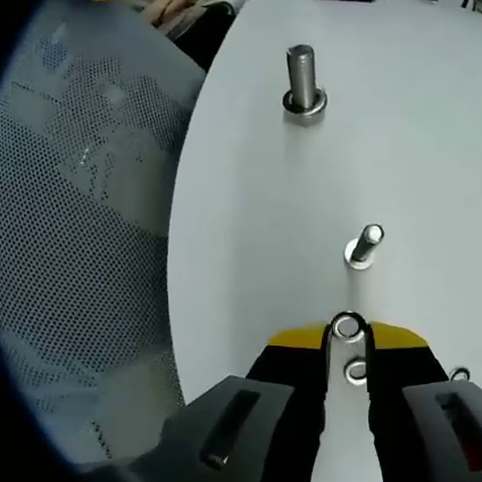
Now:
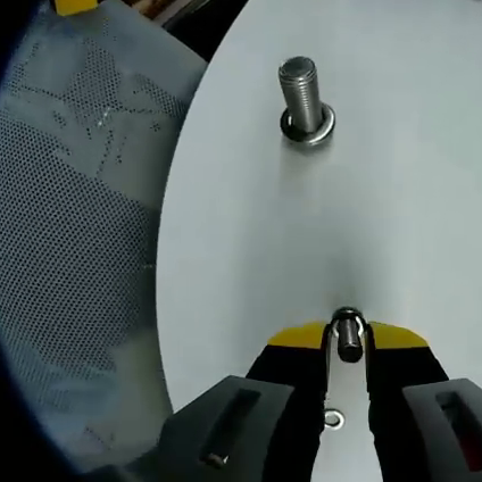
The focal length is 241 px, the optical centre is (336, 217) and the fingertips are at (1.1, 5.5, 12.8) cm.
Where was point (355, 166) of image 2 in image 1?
[346, 148]
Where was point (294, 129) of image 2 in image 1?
[295, 105]
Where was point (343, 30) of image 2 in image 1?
[321, 36]
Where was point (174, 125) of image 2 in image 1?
[178, 130]
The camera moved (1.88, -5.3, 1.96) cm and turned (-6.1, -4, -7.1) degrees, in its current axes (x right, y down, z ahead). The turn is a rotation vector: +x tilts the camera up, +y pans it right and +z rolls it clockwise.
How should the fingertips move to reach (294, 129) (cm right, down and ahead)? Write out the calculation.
In image 1: (295, 105)
Lens distortion: too large to triangulate
Estimated depth ≈ 14.8 cm
Right of the camera ≈ -2.7 cm
Down from the camera ≈ -5.8 cm
Offset = (right, down, depth) - fingertips = (-2.7, -5.8, 14.8) - (1.1, 5.5, 12.8) = (-3.8, -11.3, 2.0) cm
Between the fingers? no
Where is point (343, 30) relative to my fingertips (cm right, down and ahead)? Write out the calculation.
In image 1: (321, 36)
Lens distortion: too large to triangulate
Estimated depth ≈ 19.5 cm
Right of the camera ≈ 0.8 cm
Down from the camera ≈ -19.6 cm
Offset = (right, down, depth) - fingertips = (0.8, -19.6, 19.5) - (1.1, 5.5, 12.8) = (-0.3, -25.1, 6.7) cm
Between the fingers? no
